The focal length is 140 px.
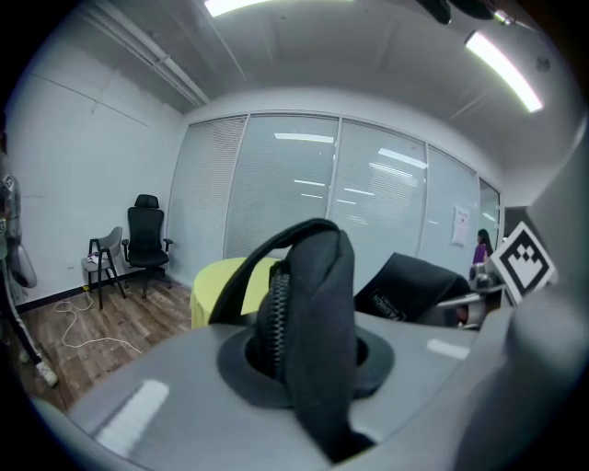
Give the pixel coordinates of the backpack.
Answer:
(308, 304)

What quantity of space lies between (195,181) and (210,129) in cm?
80.4

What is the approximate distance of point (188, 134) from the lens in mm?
1555

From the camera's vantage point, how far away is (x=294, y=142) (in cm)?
138.4

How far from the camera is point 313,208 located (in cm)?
139.6

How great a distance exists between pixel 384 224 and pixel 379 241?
192mm

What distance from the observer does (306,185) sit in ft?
4.569

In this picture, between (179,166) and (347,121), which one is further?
(179,166)

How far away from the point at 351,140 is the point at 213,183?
66.83 inches

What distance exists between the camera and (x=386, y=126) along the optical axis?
47.92 inches

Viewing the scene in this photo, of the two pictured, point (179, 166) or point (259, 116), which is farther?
point (179, 166)

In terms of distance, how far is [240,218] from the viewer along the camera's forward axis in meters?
1.494

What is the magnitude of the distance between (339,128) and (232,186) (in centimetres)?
139.9

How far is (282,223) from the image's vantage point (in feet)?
4.728

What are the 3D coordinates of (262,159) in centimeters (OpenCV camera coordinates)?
(-37.5, -85.6, 143.4)

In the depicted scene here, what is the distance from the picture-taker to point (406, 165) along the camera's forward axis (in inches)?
49.19

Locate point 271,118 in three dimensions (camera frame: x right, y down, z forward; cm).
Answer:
(-30.7, -144.6, 140.0)

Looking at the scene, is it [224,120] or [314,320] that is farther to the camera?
[224,120]
